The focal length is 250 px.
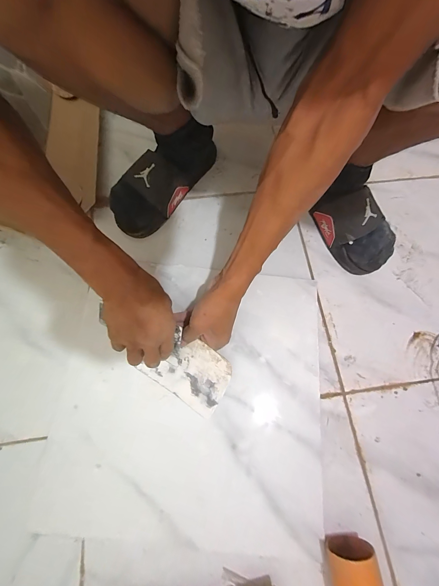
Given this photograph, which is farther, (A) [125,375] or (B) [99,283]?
(A) [125,375]

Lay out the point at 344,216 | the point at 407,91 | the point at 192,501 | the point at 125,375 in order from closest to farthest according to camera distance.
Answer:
1. the point at 407,91
2. the point at 192,501
3. the point at 125,375
4. the point at 344,216

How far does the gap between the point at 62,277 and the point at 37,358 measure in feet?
0.465

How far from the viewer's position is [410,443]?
38.6 centimetres

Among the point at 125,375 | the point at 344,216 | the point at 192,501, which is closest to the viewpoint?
the point at 192,501

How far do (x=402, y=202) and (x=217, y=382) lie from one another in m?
0.524

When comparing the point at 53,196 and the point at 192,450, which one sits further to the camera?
the point at 192,450

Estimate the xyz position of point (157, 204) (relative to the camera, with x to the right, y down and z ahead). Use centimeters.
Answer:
(-11.1, -15.9, 45.7)

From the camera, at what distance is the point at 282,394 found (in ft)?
1.306

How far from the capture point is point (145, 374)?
0.398m

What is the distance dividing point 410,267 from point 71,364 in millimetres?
626

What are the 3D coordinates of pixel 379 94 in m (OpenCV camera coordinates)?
(0.140, -0.174, 0.222)

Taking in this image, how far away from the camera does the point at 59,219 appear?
24.6cm

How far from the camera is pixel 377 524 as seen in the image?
0.353m

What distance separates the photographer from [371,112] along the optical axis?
0.770ft

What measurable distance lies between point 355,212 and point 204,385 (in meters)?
0.384

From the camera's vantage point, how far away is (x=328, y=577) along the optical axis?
0.329 m

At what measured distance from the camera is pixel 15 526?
338 millimetres

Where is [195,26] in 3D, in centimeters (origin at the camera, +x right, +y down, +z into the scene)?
(-1.7, -19.1, 18.1)

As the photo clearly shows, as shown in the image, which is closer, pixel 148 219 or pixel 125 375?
pixel 125 375

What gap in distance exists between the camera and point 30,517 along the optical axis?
34.2cm

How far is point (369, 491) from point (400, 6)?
20.64 inches

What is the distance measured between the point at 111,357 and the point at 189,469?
202 millimetres
